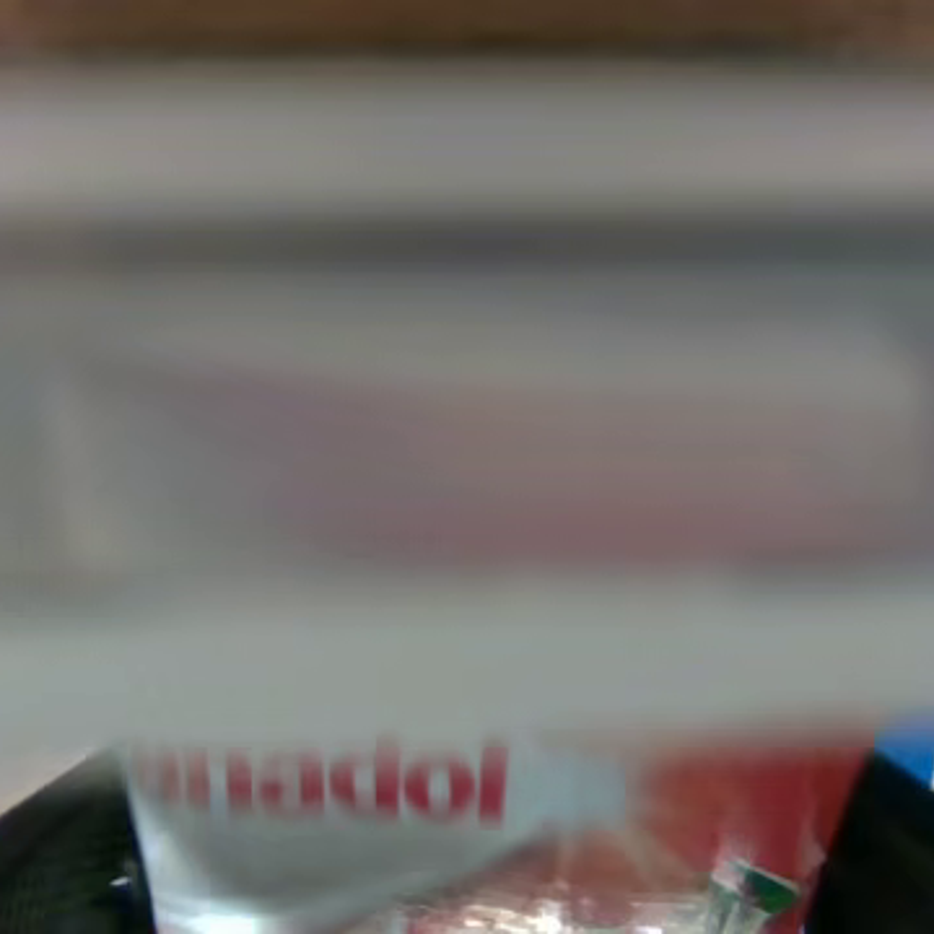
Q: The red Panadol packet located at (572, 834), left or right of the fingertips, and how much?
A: About 1.0 centimeters to the right, I think.
